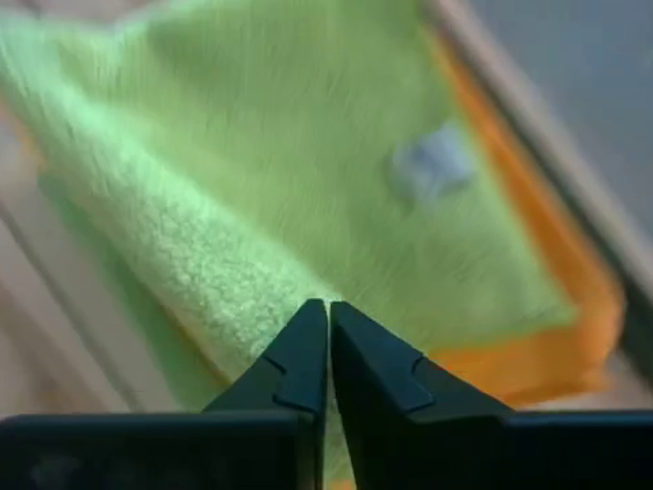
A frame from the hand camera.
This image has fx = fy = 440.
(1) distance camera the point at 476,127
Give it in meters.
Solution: 0.159 m
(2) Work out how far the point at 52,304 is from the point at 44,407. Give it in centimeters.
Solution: 5.0 cm
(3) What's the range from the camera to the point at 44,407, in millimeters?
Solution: 204 mm
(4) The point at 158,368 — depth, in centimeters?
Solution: 20.7 cm
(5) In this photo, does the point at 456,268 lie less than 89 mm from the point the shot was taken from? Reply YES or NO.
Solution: NO
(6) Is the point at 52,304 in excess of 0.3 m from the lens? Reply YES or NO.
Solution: NO
